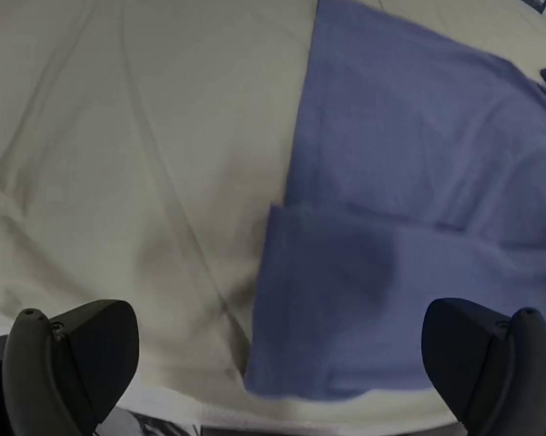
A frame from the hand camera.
farthest of the spot at pixel x=443, y=52 and the spot at pixel x=321, y=238	The spot at pixel x=443, y=52.
viewer distance to the spot at pixel x=326, y=350	6.4 in.
Euclidean distance the spot at pixel x=496, y=270 to the spot at pixel x=326, y=350	6.0 in.
distance between the spot at pixel x=262, y=387 and the spot at pixel x=321, y=238	4.1 in.
the spot at pixel x=443, y=52 ↔ the spot at pixel x=66, y=300 distance	18.4 in.
depth reading for the spot at pixel x=238, y=101	8.5 in.
